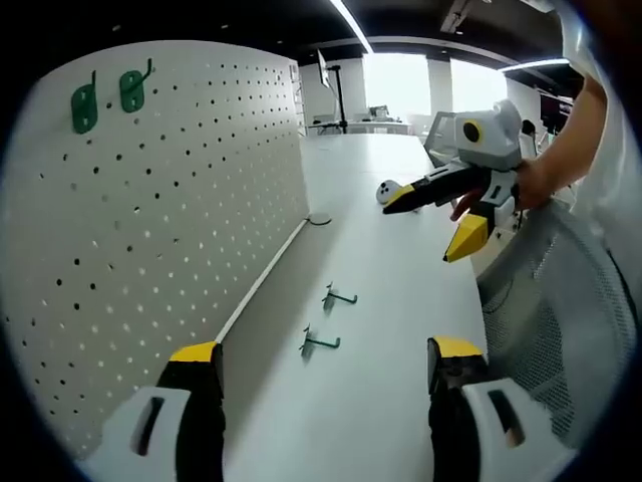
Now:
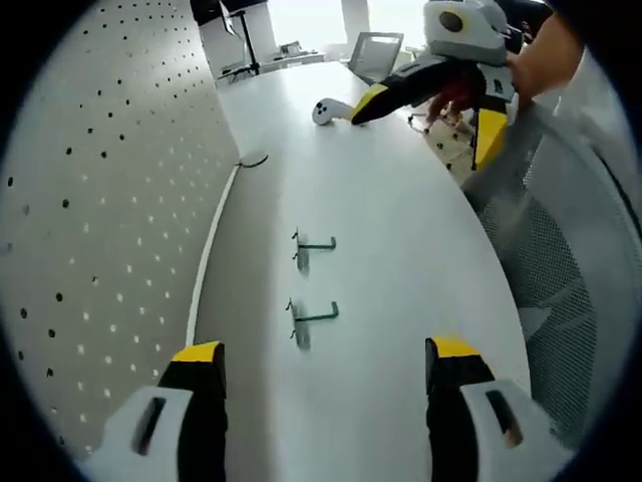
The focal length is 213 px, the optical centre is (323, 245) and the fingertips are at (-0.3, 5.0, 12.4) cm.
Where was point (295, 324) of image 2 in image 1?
[305, 342]
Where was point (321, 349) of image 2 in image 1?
[320, 367]
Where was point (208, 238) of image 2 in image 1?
[261, 275]
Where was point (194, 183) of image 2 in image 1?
[255, 219]
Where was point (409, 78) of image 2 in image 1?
[434, 182]
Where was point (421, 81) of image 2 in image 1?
[445, 185]
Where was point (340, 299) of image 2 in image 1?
[345, 338]
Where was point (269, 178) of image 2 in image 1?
[327, 236]
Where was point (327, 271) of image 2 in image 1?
[344, 317]
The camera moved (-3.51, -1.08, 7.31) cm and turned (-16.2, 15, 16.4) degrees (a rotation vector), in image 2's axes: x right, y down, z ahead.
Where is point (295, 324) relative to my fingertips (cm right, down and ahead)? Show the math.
Match in image 1: (305, 342)
Lens distortion: too large to triangulate
Depth by eye ≈ 18.1 cm
Right of the camera ≈ -2.6 cm
Down from the camera ≈ 7.2 cm
From the fingertips = (right, down, depth) - fingertips = (-2.6, 7.2, 18.1) - (-0.3, 5.0, 12.4) = (-2.3, 2.2, 5.7) cm
Between the fingers? no
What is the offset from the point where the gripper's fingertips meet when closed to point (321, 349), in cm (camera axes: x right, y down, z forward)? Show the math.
Match in image 1: (320, 367)
Lens distortion: too large to triangulate
Depth by eye ≈ 16.8 cm
Right of the camera ≈ -0.2 cm
Down from the camera ≈ 9.0 cm
From the fingertips = (right, down, depth) - fingertips = (-0.2, 9.0, 16.8) - (-0.3, 5.0, 12.4) = (0.1, 4.0, 4.4) cm
Between the fingers? no
